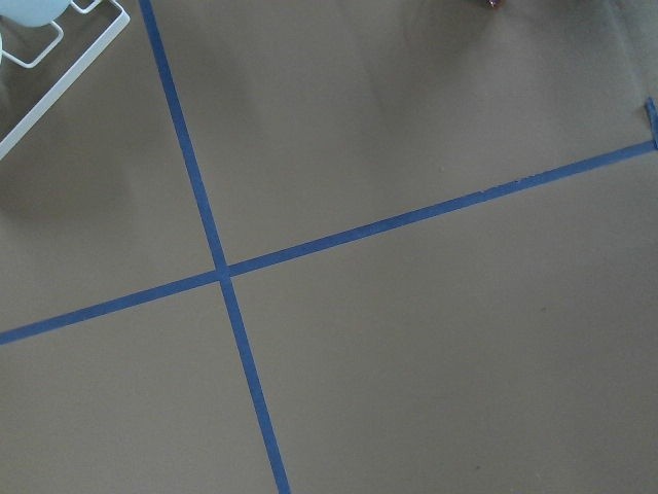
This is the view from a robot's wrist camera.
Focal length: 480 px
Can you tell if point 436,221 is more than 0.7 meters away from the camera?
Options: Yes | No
No
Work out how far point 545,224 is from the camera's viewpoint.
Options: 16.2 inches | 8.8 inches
16.2 inches
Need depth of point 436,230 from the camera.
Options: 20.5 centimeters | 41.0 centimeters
41.0 centimeters
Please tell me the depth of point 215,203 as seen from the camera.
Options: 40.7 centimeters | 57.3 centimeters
40.7 centimeters
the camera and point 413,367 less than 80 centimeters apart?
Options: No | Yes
Yes
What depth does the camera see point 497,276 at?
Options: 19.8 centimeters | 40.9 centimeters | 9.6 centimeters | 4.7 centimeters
40.9 centimeters
